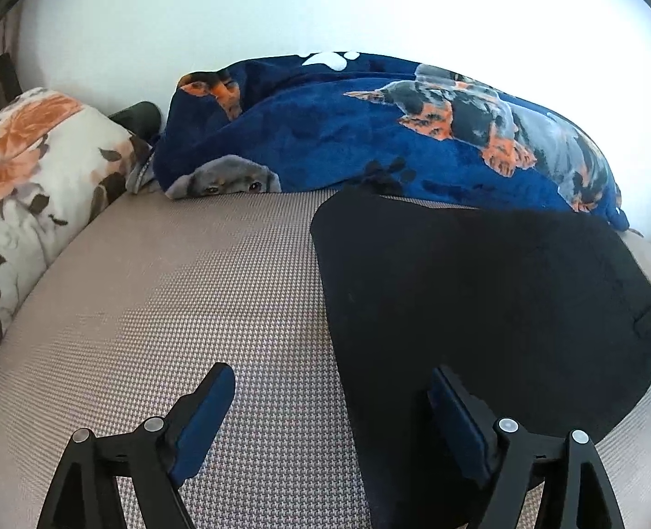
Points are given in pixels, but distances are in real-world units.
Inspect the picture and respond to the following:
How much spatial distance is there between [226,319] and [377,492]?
132mm

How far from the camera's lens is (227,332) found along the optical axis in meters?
0.161

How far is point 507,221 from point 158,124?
20.96 inches

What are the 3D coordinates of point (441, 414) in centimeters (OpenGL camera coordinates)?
(4.3, -5.4, -8.7)

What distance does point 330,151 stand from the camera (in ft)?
0.900

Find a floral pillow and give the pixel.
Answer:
(20, 184)

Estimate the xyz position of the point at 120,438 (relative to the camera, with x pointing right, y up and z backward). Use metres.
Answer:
(-0.064, -0.051, -0.057)

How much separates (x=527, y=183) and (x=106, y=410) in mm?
458

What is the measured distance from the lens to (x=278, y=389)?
135mm

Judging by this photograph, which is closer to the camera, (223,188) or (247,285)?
(247,285)

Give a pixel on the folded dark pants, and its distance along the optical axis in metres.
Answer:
[476, 308], 0.142 metres

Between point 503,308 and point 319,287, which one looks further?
point 319,287

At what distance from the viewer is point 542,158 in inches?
10.39

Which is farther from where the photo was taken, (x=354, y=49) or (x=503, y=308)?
(x=354, y=49)

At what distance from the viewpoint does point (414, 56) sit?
1.111 ft

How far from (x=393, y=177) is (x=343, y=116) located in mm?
85

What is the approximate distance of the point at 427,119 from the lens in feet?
0.877

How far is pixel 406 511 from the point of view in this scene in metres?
0.069

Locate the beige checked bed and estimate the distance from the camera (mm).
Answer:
(200,299), 181 mm

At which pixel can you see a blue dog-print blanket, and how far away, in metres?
(375, 129), 0.268 metres

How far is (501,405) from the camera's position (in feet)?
0.342
